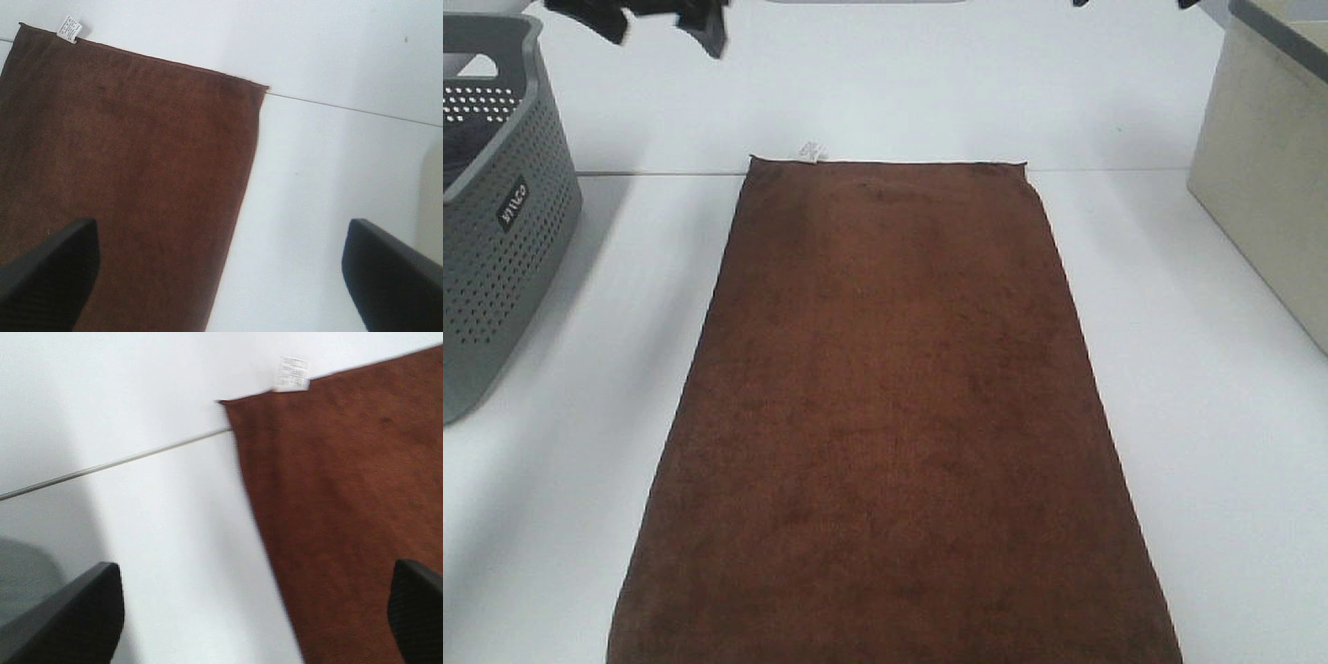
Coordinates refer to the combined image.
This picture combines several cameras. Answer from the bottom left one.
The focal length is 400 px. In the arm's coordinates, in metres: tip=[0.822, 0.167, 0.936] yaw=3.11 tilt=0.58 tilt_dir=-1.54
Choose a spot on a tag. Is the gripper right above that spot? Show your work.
Tag: at (292, 374)
Going straight down, the gripper lands at: (259, 579)
Error right in the picture ≈ 0.027 m
Error up in the picture ≈ 0.181 m
Picture right, in the arm's axes = (cos(yaw), sin(yaw)) = (cos(3.11), sin(3.11)) = (-1.000, 0.032)
Picture up, in the arm's axes = (-sin(yaw), cos(yaw)) = (-0.032, -1.000)
Move = error right · picture right + error up · picture up = 0.027 · (-1.000, 0.032) + 0.181 · (-0.032, -1.000) = (-0.033, -0.180) m
New position = tip + move = (0.822, 0.167) + (-0.033, -0.180) = (0.789, -0.013) m
Distance to move = √((-0.033)² + (-0.180)²) = 0.183 m
Lined up (within 0.02 m)? 0.183 ≥ 0.02, so no
